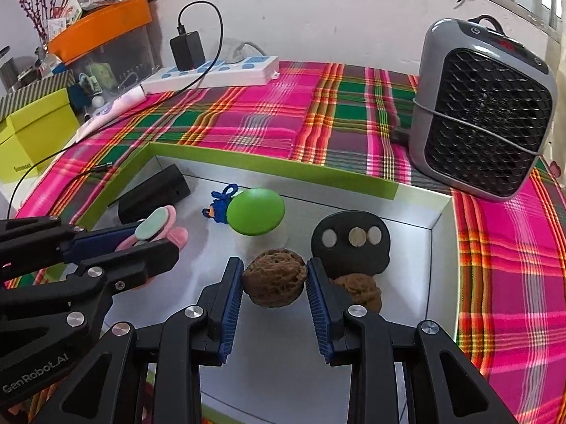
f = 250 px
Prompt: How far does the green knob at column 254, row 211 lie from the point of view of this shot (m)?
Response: 0.133 m

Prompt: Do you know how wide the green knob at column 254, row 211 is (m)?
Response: 0.032 m

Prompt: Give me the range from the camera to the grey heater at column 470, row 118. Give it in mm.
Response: 116 mm

